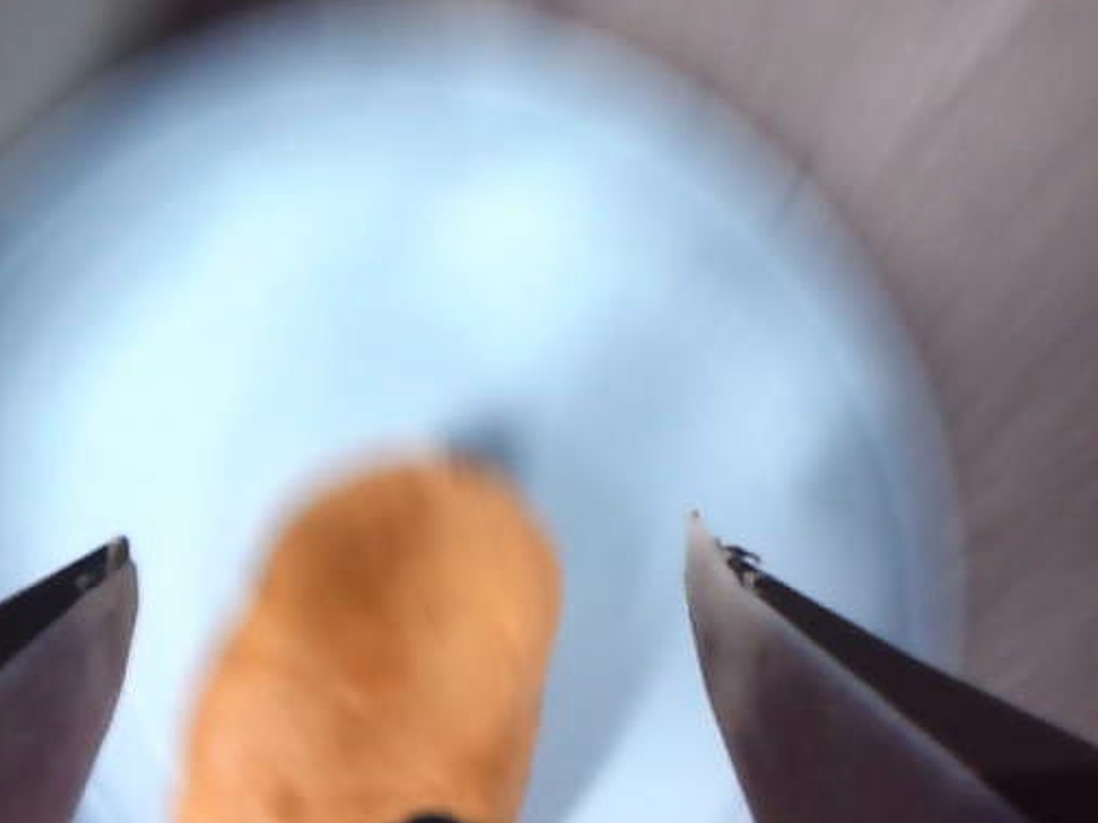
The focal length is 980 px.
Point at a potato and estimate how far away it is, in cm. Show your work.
Pixel: (378, 684)
Endpoints: (212, 659), (541, 719)
Apparent span = sqrt((541 - 212)**2 + (719 - 659)**2) = 334 px
True span ~ 5.4 cm
Distance from the camera = focal length * true span / apparent span = 980 * 5.4 / 334 = 15.8 cm
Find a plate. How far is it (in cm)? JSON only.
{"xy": [420, 269], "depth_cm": 21.1}
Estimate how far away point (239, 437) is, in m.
0.211
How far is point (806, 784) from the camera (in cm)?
10.2
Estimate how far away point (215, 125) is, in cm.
20.0
